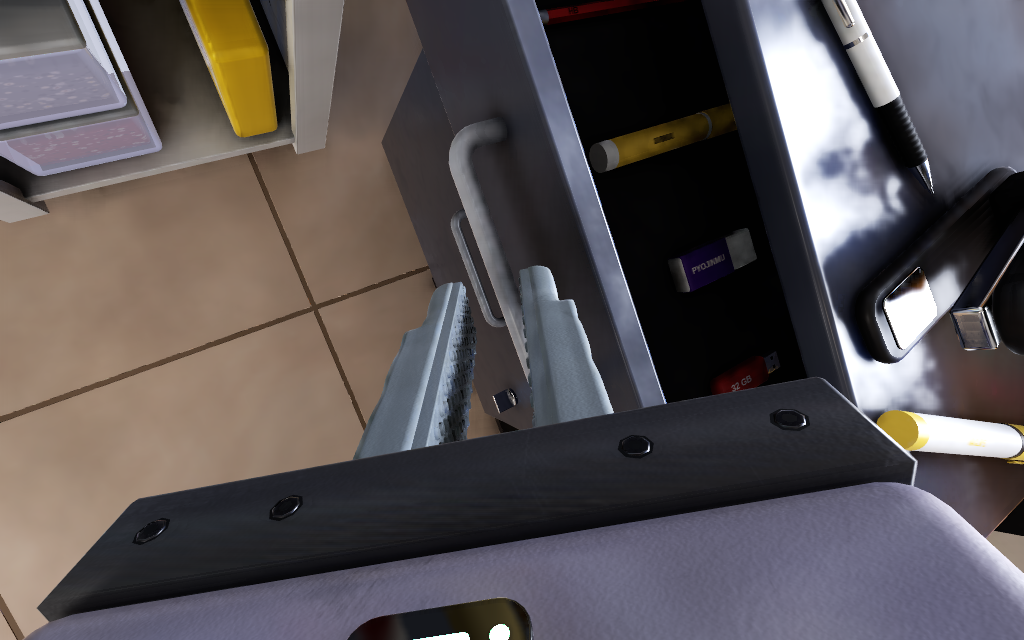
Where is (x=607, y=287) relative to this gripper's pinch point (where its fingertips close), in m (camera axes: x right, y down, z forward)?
(0.044, -0.007, 0.011)

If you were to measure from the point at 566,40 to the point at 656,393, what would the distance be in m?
0.203

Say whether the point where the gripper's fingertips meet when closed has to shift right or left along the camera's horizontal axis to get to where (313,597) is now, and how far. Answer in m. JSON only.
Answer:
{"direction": "left", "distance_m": 0.017}

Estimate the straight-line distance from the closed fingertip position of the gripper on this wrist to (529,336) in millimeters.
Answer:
58

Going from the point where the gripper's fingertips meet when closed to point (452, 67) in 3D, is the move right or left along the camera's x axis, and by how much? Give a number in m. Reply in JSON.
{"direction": "left", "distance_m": 0.023}

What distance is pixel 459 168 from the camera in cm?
20.4

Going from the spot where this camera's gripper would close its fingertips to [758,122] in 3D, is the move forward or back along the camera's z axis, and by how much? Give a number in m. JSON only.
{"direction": "forward", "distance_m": 0.023}

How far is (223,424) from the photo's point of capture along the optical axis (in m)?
0.692

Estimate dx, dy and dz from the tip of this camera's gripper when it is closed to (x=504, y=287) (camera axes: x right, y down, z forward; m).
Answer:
(0.002, -0.008, 0.026)

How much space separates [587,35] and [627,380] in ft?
0.668

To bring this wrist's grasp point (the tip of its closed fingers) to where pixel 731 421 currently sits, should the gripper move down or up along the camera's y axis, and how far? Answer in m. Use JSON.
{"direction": "down", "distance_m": 0.020}

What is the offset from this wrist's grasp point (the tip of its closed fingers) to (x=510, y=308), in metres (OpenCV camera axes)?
(0.005, 0.001, 0.027)

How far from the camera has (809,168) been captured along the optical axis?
210 millimetres

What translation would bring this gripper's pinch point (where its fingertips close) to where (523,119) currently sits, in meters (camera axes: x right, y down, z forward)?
(0.010, -0.075, 0.012)

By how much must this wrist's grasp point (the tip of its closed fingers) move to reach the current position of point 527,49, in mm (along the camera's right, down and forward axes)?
(11, -95, -2)

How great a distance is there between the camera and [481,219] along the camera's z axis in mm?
207

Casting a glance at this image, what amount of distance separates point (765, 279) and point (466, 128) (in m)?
0.237

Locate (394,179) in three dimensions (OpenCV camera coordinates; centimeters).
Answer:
(-18.8, -22.5, 78.9)

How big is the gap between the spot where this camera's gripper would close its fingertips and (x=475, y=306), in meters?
0.439

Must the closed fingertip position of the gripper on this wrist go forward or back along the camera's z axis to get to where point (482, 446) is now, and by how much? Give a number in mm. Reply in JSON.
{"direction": "back", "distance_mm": 111}
